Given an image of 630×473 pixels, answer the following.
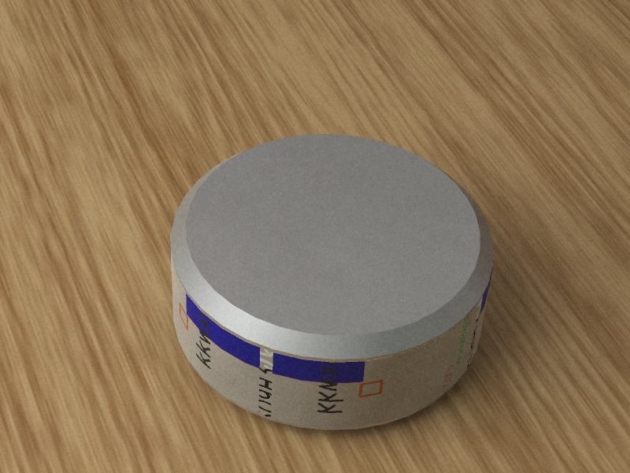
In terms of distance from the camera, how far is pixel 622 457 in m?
0.349

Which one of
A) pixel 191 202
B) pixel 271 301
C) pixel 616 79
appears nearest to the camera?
pixel 271 301

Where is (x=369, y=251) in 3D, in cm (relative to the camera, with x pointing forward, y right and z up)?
(35.0, 1.4, -0.4)

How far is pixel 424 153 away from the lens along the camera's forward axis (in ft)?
1.426

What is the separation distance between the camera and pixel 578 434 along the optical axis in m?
0.354

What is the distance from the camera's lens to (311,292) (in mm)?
338

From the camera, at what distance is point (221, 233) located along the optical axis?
35.2 cm

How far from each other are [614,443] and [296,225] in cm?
10.0

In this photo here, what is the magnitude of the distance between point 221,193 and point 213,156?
0.220ft

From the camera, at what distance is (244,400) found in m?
0.347

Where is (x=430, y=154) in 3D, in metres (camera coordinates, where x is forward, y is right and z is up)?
(0.434, 0.037, 0.026)

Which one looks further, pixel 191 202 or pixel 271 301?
pixel 191 202

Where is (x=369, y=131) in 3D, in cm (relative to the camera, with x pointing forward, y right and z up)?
(44.2, 1.8, 3.4)

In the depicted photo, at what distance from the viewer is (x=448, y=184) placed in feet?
1.215

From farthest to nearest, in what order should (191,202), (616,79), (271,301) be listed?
(616,79) → (191,202) → (271,301)

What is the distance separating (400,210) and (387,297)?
0.107 ft

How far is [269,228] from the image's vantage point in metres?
0.355

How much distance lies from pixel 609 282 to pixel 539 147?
0.203 feet

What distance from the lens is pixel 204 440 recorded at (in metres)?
0.347

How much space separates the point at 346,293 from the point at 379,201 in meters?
0.036

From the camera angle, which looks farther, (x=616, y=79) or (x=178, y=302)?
(x=616, y=79)
